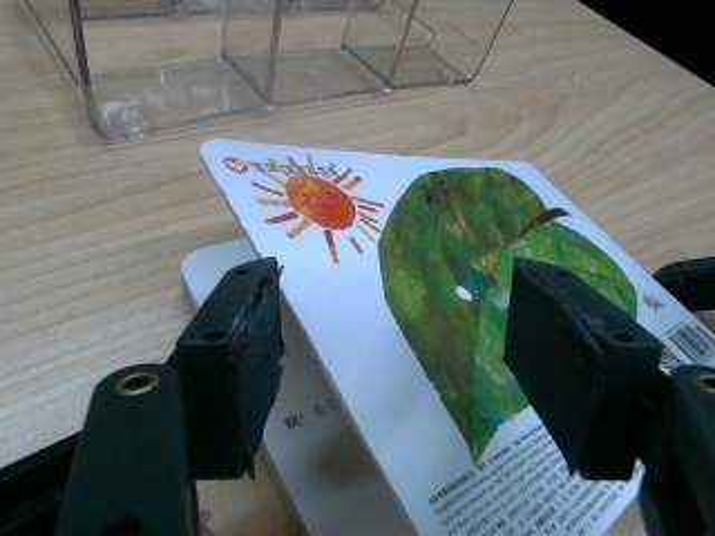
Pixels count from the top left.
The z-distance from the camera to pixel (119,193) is 18.4 centimetres.
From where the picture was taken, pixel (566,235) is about 20.3 centimetres away.
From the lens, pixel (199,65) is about 25.3 centimetres away.
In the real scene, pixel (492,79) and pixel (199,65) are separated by 19.8 centimetres, point to point.
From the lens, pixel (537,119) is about 31.8 centimetres away.
